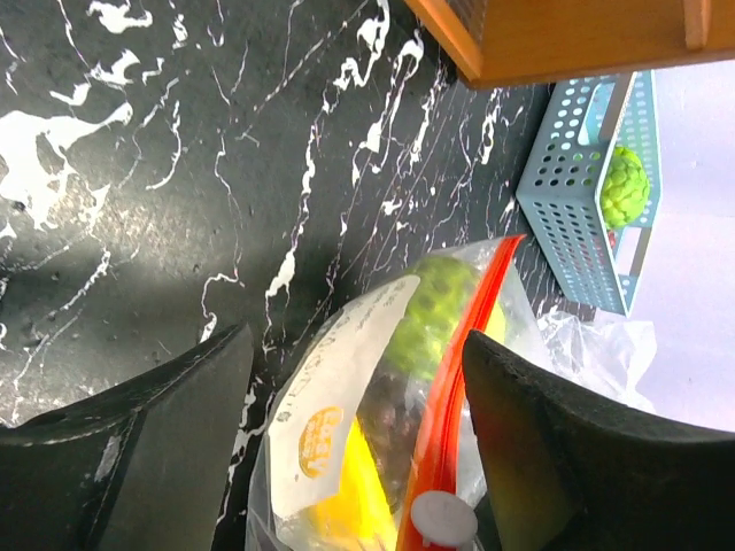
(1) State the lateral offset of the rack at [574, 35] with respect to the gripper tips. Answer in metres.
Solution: 0.141 m right
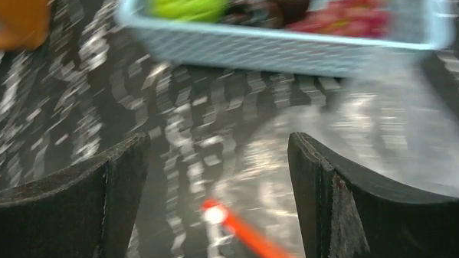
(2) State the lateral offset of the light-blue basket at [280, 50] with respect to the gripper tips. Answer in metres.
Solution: 0.055 m right
